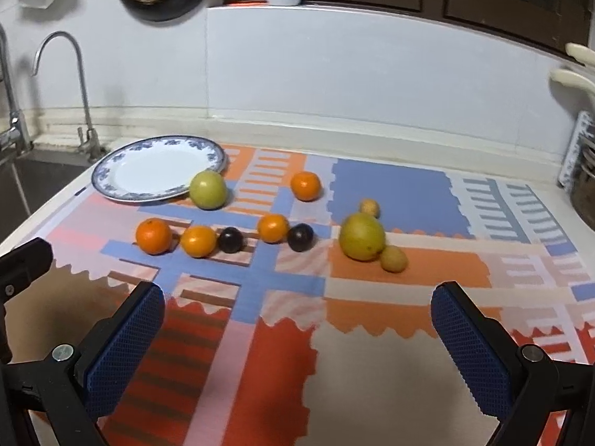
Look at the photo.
If the image were rotated 180 degrees, which side would the blue-rimmed plate located at (149, 170) be on, right or left? Return JSON. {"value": "right"}
If the arm reached for the image centre instead of the blue-rimmed plate located at (149, 170), which way would it need to shift to reach the blue-rimmed plate located at (149, 170), right or left? Return JSON. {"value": "left"}
